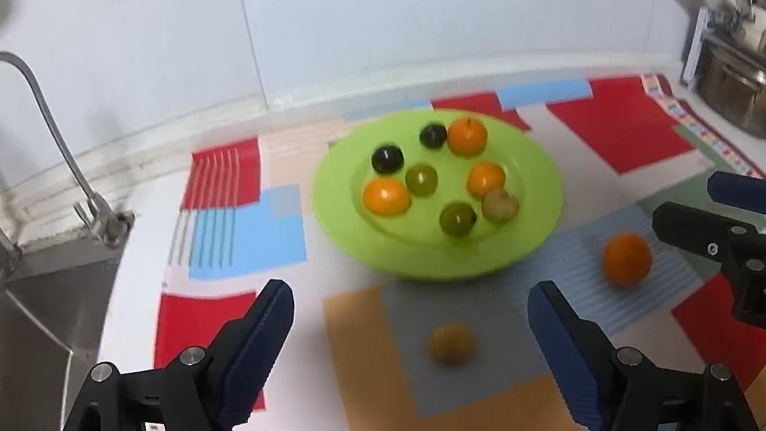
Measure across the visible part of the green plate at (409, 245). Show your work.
Actual span ≈ 21.3 cm
Edge pixels: (313, 194), (562, 194)
Apparent span = 562 − 313 = 249 px
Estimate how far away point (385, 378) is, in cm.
19.4
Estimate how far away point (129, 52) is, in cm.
27.5
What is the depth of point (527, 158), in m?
0.326
